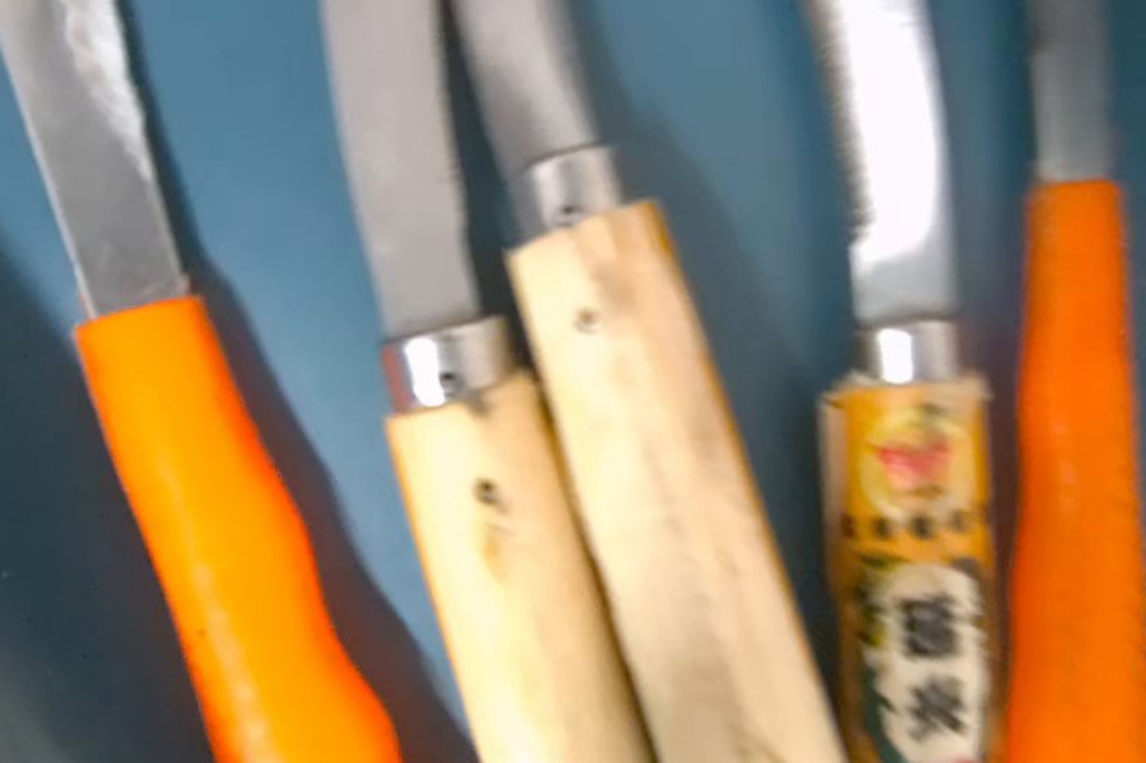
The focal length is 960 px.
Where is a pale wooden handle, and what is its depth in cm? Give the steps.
Pixel: (652, 446)
Edges: (655, 741), (822, 688)
Size in the image = √((822 - 655)² + (741 - 688)²) = 175 px
Real size ≈ 2.3 cm
Depth = focal length × real size / size in the image = 960 × 2.3 / 175 = 12.6 cm
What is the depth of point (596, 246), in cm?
11.9
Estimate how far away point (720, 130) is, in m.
0.14
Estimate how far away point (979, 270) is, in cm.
15.4
